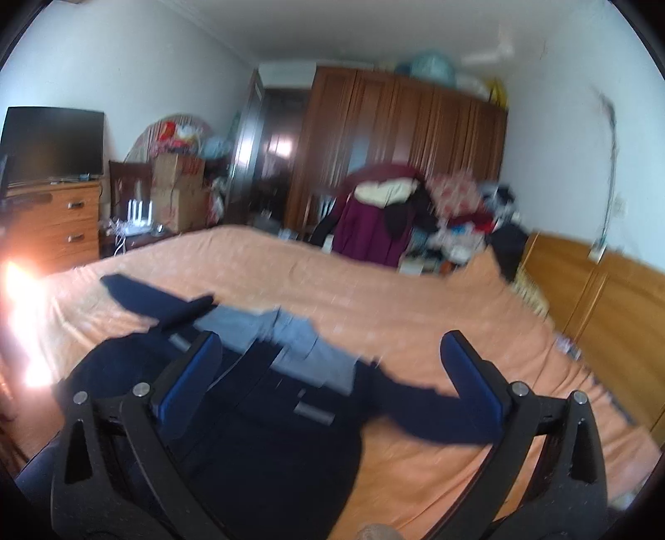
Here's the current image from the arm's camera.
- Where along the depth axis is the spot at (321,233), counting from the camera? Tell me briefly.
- In camera coordinates, the spot at (321,233) has a depth of 2.082 metres.
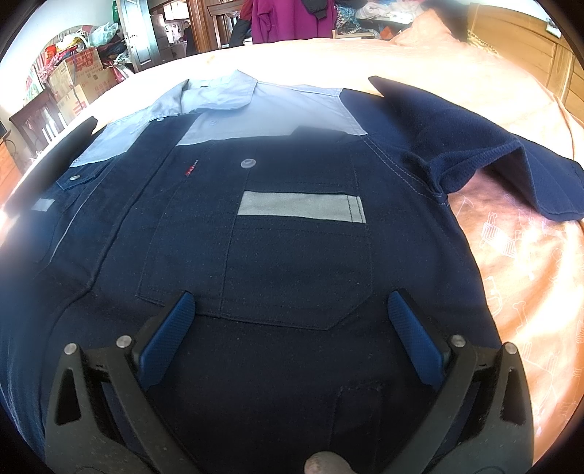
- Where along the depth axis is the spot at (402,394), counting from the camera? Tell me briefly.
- In camera coordinates, the spot at (402,394) has a depth of 0.078 metres.
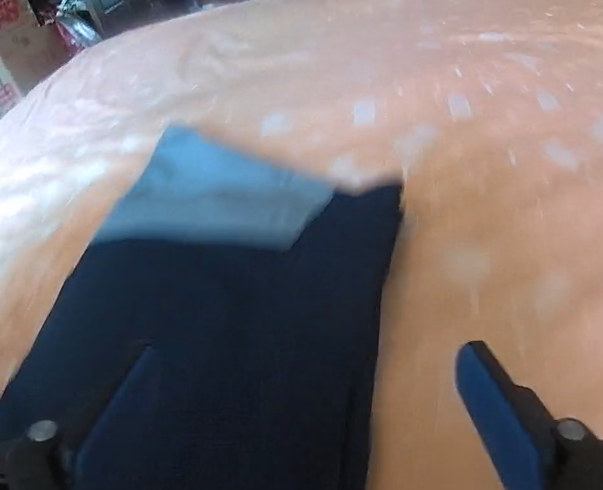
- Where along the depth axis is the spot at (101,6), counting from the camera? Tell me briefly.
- In camera coordinates, the spot at (101,6) has a depth of 1.845 metres.
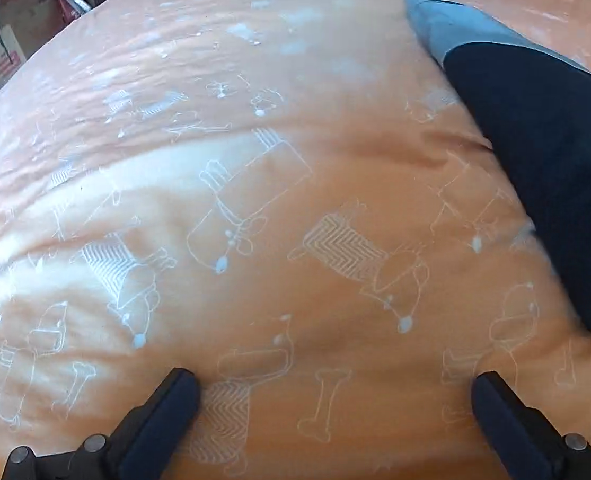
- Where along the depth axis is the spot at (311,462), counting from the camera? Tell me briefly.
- In camera coordinates, the spot at (311,462) has a depth of 0.085 metres.
